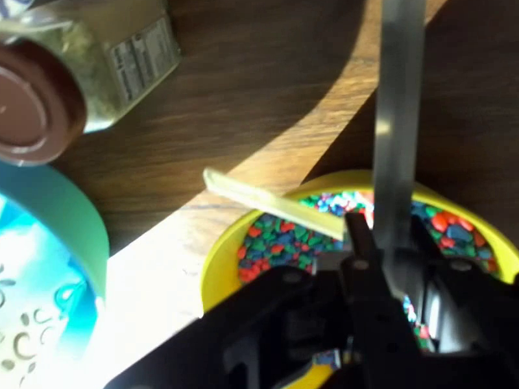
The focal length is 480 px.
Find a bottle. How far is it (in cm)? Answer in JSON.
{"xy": [45, 80], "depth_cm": 15.2}
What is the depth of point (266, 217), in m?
0.254
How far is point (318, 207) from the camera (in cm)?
23.9
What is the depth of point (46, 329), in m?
0.262
